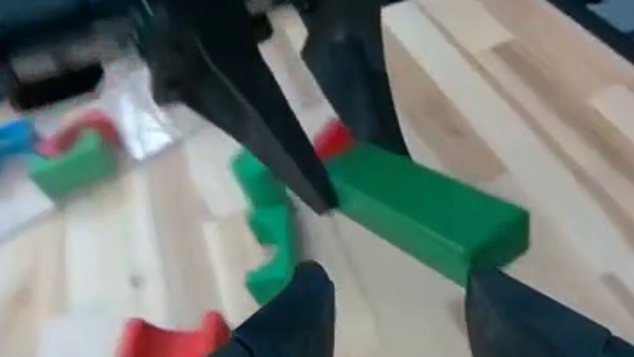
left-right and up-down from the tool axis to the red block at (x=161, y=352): left 13 cm / down 16 cm
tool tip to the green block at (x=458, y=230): 5 cm
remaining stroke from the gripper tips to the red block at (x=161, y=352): 20 cm
